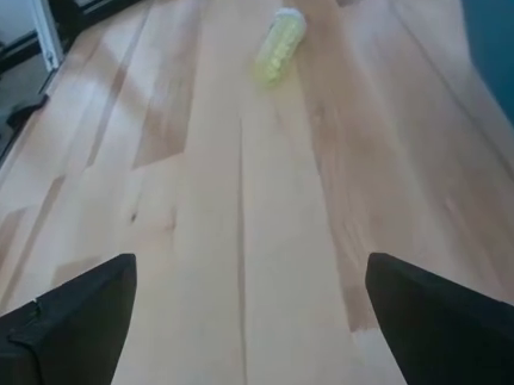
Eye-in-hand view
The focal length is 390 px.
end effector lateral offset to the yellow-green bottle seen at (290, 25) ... Right by 4.5cm
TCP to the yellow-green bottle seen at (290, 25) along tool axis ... 22.3cm
